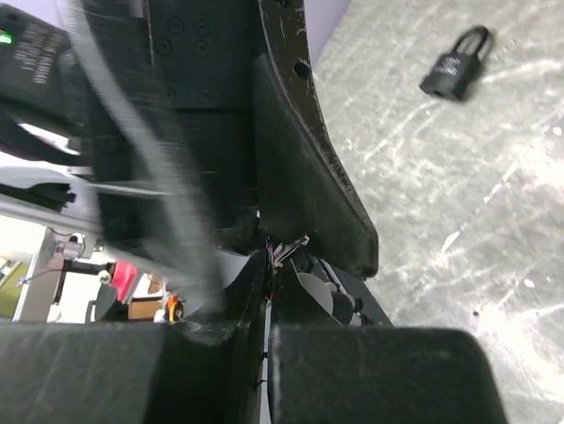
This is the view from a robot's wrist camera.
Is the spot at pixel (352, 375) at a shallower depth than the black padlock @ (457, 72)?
yes
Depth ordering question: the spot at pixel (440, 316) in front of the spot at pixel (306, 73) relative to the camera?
no
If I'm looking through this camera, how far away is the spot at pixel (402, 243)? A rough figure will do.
0.43 m
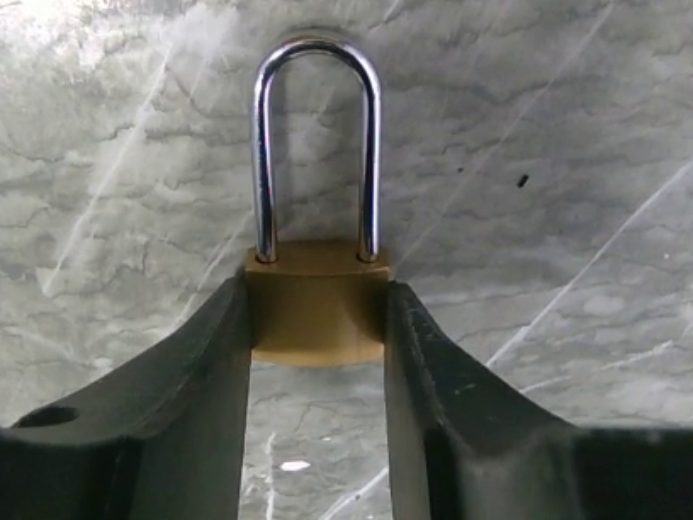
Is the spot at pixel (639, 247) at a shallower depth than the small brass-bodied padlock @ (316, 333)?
no
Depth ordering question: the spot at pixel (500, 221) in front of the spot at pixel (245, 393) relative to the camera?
no
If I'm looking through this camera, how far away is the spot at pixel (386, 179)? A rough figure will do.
0.14 m
